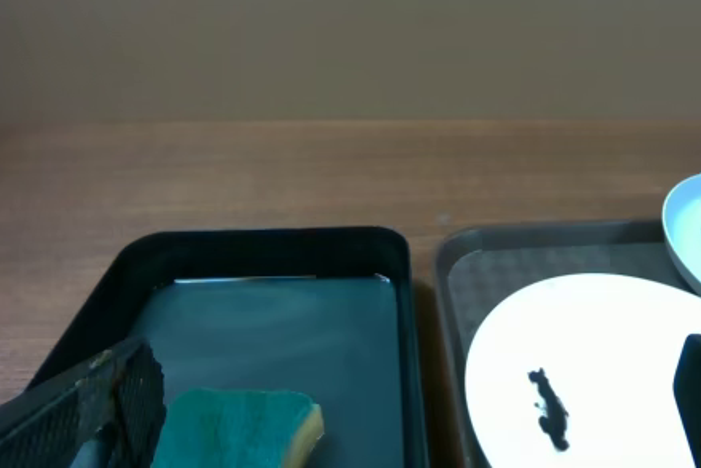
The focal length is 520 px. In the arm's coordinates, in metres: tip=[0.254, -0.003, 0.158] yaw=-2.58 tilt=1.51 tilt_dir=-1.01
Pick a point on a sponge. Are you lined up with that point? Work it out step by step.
Sponge: at (240, 428)
Where the gripper would land if lowered straight down: below the image
Gap right in the image ~ -0.077 m
Gap up in the image ~ 0.080 m
Image right, in the arm's axes = (cos(yaw), sin(yaw)) = (cos(-2.58), sin(-2.58)) = (-0.846, -0.533)
Image up, in the arm's axes = (-sin(yaw), cos(yaw)) = (0.533, -0.846)
Move = gap right * image right + gap up * image up = -0.077 * (-0.846, -0.533) + 0.080 * (0.533, -0.846) = (0.108, -0.027) m
Goal = tip + move = (0.254, -0.003) + (0.108, -0.027) = (0.362, -0.030) m
Distance to move = sqrt(0.108**2 + (-0.027)**2) = 0.111 m
Lined up (within 0.02 m)? 0.111 >= 0.02, so no
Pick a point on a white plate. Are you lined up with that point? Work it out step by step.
White plate: at (609, 349)
Where the gripper would land if lowered straight down: below the image
Gap right in the image ~ 0.119 m
Gap up in the image ~ 0.155 m
Image right, in the arm's axes = (cos(yaw), sin(yaw)) = (cos(-2.58), sin(-2.58)) = (-0.846, -0.533)
Image up, in the arm's axes = (-sin(yaw), cos(yaw)) = (0.533, -0.846)
Move = gap right * image right + gap up * image up = 0.119 * (-0.846, -0.533) + 0.155 * (0.533, -0.846) = (-0.018, -0.195) m
Goal = tip + move = (0.254, -0.003) + (-0.018, -0.195) = (0.236, -0.198) m
Distance to move = sqrt((-0.018)**2 + (-0.195)**2) = 0.196 m
Lined up (within 0.02 m)? 0.196 >= 0.02, so no
